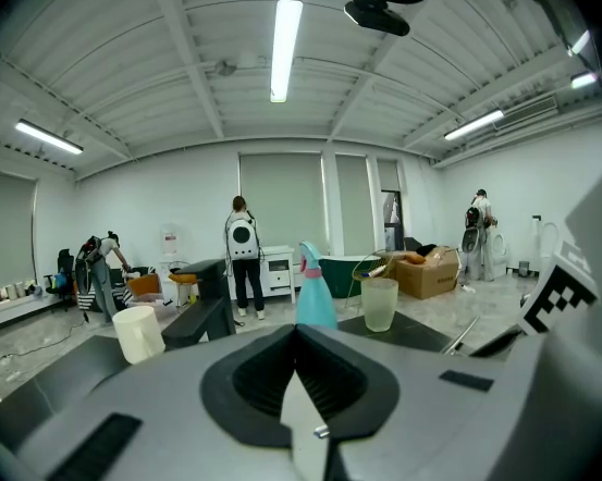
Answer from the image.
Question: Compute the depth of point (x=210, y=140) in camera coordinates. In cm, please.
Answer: 226.4

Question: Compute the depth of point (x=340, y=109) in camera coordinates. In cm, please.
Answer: 209.6

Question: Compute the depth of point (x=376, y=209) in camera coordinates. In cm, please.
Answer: 308.0

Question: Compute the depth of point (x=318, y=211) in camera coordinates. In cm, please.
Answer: 295.5

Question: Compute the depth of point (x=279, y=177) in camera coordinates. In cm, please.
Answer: 279.7

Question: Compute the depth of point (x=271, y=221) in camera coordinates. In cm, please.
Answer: 277.8

